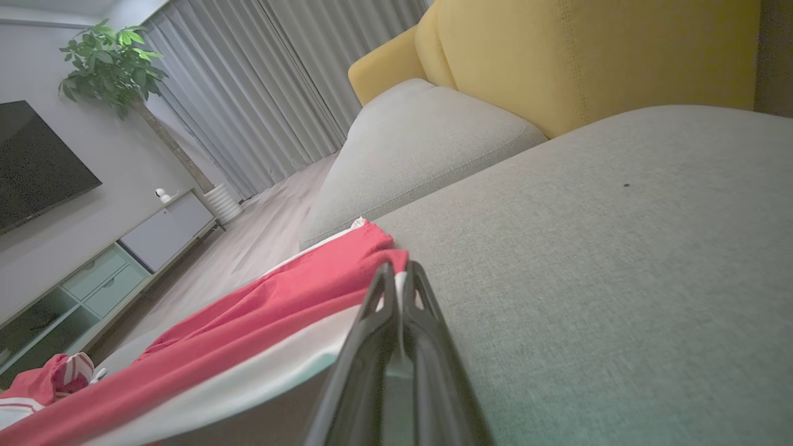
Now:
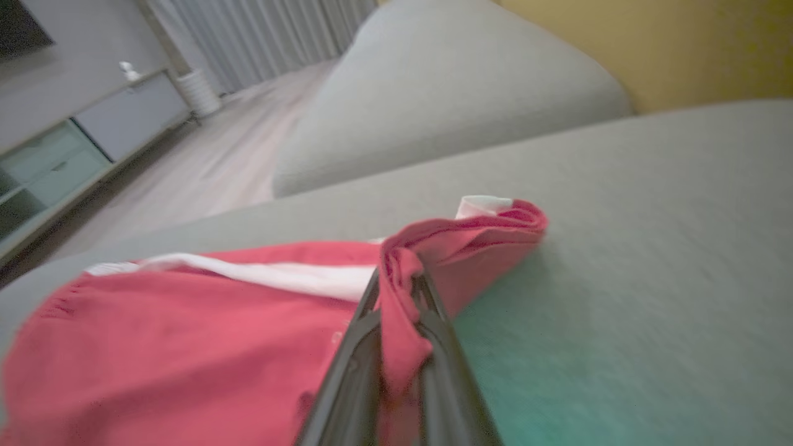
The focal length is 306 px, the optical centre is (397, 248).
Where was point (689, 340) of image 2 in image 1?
[522, 242]
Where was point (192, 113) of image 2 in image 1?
[217, 221]
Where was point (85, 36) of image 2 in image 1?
[125, 174]
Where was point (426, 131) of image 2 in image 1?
[403, 188]
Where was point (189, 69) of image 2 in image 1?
[212, 185]
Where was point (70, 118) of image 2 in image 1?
[117, 240]
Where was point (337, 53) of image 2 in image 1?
[334, 149]
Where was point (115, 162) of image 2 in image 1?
[155, 273]
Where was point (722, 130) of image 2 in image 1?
[571, 141]
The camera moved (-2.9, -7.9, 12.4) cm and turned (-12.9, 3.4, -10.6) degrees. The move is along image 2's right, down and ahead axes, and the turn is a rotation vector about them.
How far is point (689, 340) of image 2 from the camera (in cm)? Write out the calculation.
Same point in image 1: (522, 242)
Lens distortion: too large to triangulate
Depth by eye ≈ 11.8 cm
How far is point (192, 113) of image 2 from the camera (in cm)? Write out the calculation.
Same point in image 1: (217, 221)
Lens distortion: small
Without the rotation = (217, 221) rotated by (12.9, -3.4, 10.6) degrees = (195, 108)
Parallax in y = 108 - 113 = -5 px, too small to triangulate
Depth by eye ≈ 256.7 cm
